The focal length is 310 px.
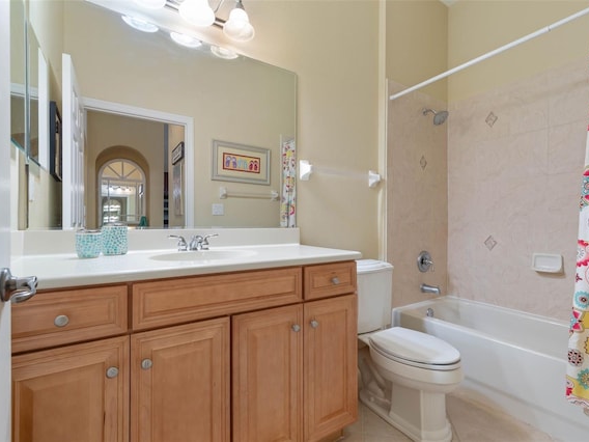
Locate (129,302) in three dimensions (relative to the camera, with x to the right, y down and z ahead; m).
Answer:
(-0.47, 0.23, 0.88)

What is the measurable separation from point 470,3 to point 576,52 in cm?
94

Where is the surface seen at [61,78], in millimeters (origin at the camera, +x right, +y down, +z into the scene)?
(-910, -558, 1230)

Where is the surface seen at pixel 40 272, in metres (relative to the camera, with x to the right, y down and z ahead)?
(-0.68, 0.14, 0.84)

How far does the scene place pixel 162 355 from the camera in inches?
36.5

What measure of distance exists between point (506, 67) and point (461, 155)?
0.66 m

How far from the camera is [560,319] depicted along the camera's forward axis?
1.91m

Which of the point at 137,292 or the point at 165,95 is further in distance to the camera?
the point at 165,95

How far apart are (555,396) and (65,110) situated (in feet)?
8.17

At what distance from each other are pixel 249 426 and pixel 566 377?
143cm

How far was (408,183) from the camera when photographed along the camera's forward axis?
2257 mm

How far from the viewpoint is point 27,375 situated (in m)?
0.75

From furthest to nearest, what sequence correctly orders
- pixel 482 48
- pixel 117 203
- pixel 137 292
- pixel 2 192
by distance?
pixel 482 48, pixel 117 203, pixel 137 292, pixel 2 192

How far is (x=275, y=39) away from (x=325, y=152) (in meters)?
0.70

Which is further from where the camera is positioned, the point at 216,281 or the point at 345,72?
the point at 345,72

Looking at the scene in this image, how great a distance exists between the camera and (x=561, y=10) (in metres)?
1.93

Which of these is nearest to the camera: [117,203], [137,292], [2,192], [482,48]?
[2,192]

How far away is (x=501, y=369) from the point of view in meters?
1.61

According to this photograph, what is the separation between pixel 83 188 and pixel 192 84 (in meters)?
0.70

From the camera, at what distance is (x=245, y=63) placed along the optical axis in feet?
5.55

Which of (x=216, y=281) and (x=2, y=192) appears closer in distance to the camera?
(x=2, y=192)

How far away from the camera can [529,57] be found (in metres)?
2.08

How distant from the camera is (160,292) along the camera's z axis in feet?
3.03
